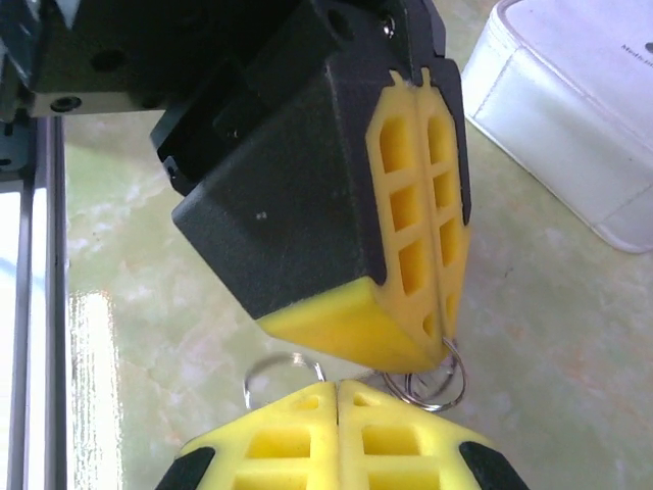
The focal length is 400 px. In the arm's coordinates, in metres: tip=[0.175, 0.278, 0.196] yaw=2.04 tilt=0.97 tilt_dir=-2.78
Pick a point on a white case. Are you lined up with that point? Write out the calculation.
White case: at (558, 71)
Spot straight below the gripper: (291, 448)
Error right in the picture ≈ 0.205 m
Error up in the picture ≈ 0.272 m
Picture right, in the arm's axes = (cos(yaw), sin(yaw)) = (cos(2.04), sin(2.04)) = (-0.452, 0.892)
Picture up, in the arm's axes = (-sin(yaw), cos(yaw)) = (-0.892, -0.452)
Move = error right · picture right + error up · picture up = 0.205 · (-0.452, 0.892) + 0.272 · (-0.892, -0.452) = (-0.335, 0.060) m
Goal = tip + move = (0.175, 0.278) + (-0.335, 0.060) = (-0.160, 0.338) m
Length of the move = √((-0.335)² + 0.060²) = 0.340 m
Lined up (within 0.02 m)? 0.340 ≥ 0.02, so no
